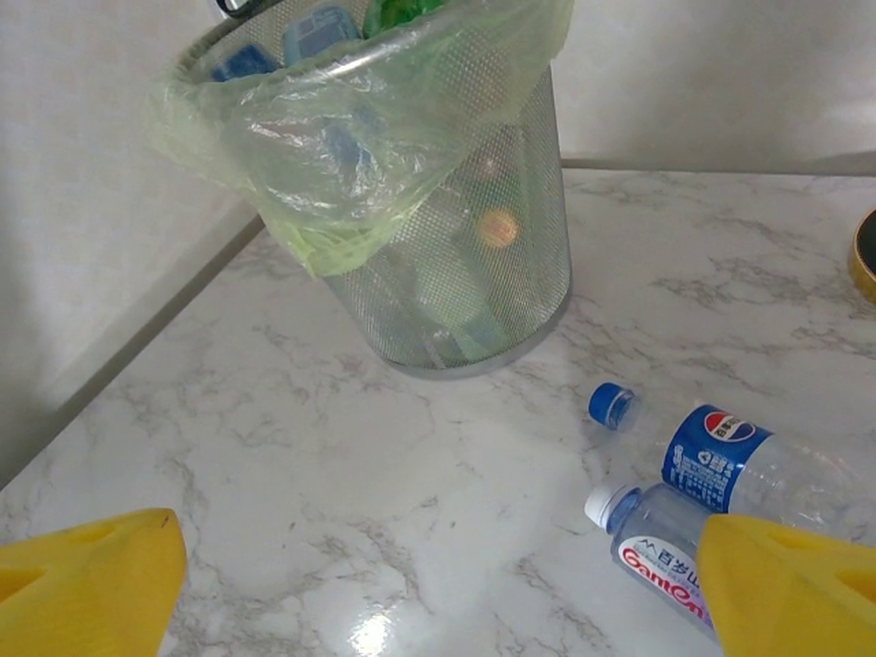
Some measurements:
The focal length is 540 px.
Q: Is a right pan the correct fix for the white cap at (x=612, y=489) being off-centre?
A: Yes
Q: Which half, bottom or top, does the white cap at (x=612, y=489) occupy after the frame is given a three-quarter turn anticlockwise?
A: Bottom
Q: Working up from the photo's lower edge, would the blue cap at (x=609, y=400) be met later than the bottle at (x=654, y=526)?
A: Yes
